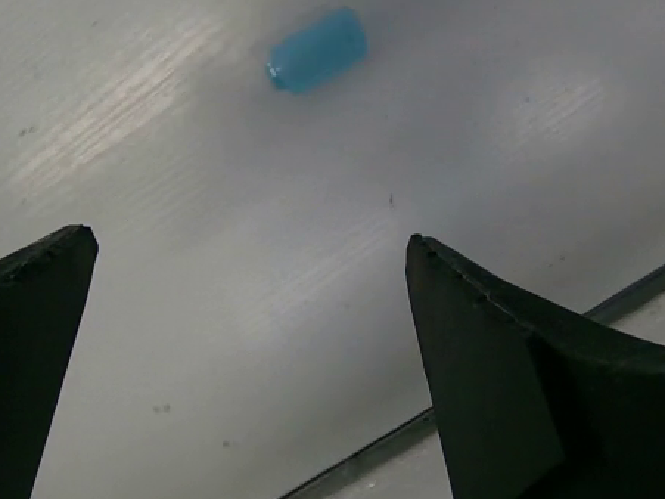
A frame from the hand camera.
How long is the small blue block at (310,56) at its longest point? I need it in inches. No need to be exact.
2 in
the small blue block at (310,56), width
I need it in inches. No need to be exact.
1 in
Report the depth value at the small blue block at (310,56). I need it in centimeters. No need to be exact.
25 cm
